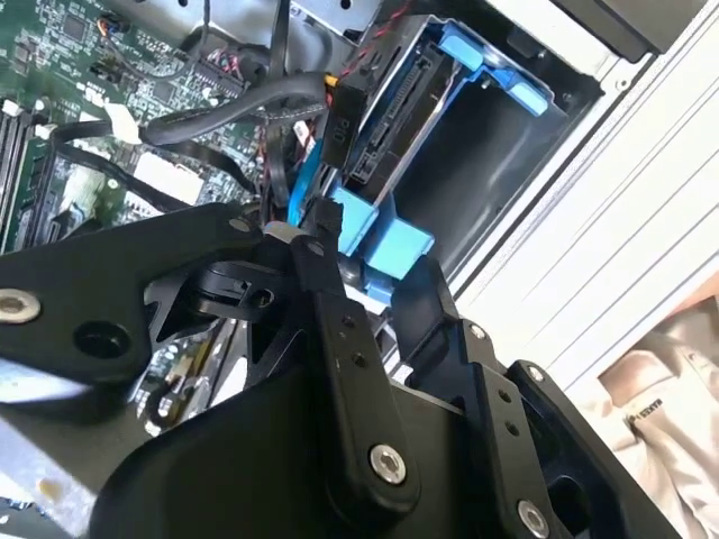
Of the two, the point at x=448, y=244 and the point at x=529, y=82, the one nearest the camera is the point at x=529, y=82.
The point at x=576, y=271 is at a depth of 39.3cm.
The photo places the point at x=38, y=193 at a depth of 31.3cm.
